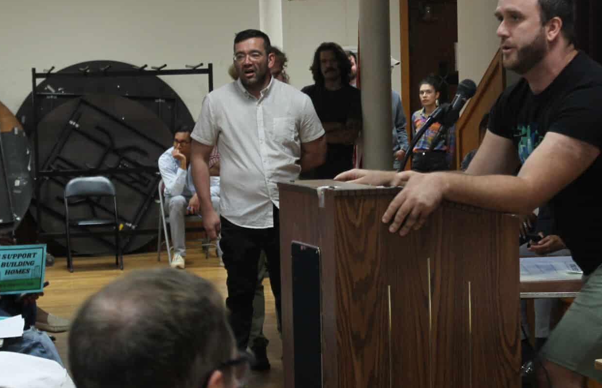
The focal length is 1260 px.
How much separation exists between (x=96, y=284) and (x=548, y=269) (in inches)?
227

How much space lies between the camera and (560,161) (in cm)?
286

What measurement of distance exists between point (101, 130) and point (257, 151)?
22.0 ft

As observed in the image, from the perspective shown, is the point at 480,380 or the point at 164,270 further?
the point at 480,380

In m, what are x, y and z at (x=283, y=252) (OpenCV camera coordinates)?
(-0.04, 0.14, 3.05)

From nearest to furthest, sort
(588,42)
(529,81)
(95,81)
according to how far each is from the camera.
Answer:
(529,81), (588,42), (95,81)

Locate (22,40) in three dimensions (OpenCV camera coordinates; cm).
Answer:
(-288, -159, 1308)

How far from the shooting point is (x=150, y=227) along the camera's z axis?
12.2 metres

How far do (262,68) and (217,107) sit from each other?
0.28 metres

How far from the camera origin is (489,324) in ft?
8.88

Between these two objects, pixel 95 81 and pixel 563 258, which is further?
pixel 95 81

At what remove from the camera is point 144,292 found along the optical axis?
146 centimetres

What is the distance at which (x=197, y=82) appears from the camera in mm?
13324

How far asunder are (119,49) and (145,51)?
278 mm

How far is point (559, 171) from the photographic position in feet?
9.37

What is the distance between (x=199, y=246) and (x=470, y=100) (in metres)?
5.19

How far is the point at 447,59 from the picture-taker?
542 inches

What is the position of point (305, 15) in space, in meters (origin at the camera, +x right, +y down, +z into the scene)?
(0.05, -1.97, 13.94)

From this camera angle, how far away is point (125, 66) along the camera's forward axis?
1296cm

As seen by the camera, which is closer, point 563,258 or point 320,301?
point 320,301

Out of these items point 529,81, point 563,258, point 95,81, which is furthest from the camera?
point 95,81

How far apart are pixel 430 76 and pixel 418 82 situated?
11.0ft

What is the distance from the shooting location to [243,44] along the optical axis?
5779mm
